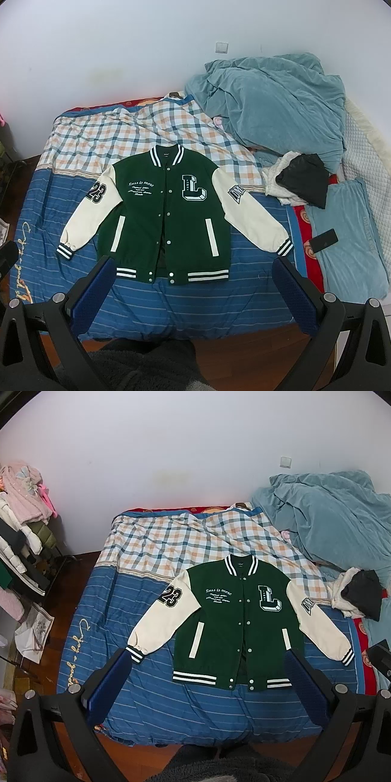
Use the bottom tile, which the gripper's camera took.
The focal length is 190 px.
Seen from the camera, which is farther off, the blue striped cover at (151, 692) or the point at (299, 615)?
The point at (299, 615).

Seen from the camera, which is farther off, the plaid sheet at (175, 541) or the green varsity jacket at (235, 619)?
The plaid sheet.

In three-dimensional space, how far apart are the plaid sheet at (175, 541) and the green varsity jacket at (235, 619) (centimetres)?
69.0 centimetres.

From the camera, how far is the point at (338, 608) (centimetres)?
82.2 centimetres.

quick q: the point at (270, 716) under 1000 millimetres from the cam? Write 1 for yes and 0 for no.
1

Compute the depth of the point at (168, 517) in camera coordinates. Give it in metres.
1.402 metres.

